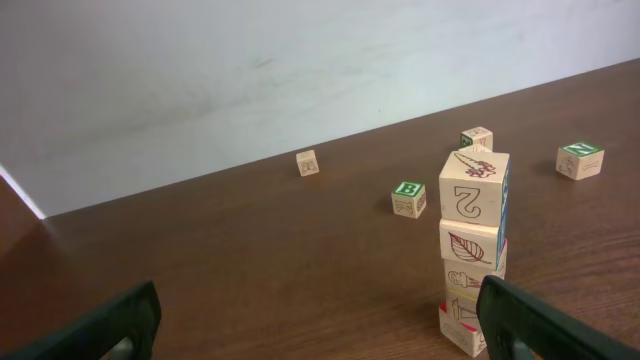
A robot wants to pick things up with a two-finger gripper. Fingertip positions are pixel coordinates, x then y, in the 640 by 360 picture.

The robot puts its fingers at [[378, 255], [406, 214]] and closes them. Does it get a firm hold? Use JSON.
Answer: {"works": false, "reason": "finger_hits_object"}

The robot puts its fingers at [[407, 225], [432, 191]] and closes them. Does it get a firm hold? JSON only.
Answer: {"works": true}

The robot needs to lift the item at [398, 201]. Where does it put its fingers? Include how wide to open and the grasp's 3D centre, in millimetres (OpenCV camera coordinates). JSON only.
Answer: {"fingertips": [[386, 202], [432, 213]], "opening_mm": 60, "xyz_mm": [104, 32, 387]}

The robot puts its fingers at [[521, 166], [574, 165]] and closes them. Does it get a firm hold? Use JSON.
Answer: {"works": false, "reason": "finger_hits_object"}

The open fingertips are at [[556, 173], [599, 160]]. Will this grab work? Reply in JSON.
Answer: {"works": true}

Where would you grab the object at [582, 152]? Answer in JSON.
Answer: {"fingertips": [[541, 161], [610, 178]]}

